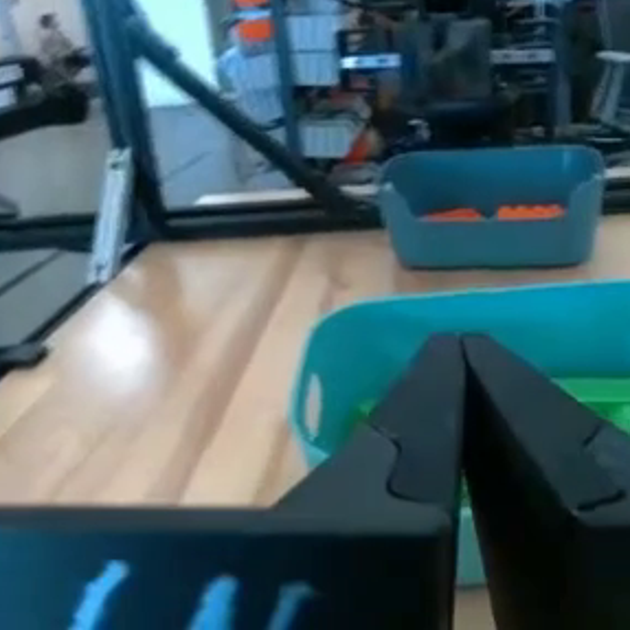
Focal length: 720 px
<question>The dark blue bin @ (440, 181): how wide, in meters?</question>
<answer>0.181 m</answer>
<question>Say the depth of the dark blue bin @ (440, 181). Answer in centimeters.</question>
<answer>71.9 cm</answer>
